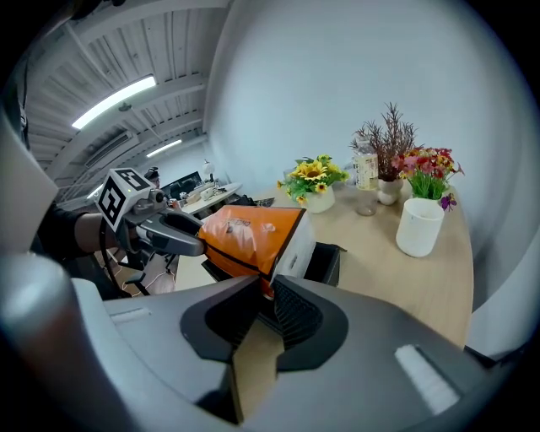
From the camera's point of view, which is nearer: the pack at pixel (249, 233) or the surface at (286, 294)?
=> surface at (286, 294)
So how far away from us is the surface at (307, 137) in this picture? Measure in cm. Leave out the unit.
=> 87.2
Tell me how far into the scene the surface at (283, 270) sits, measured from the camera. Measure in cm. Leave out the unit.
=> 11.0
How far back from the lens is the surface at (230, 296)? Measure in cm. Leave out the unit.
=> 6.8
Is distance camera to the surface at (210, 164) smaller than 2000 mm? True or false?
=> True
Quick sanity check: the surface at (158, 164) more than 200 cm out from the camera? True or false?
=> True
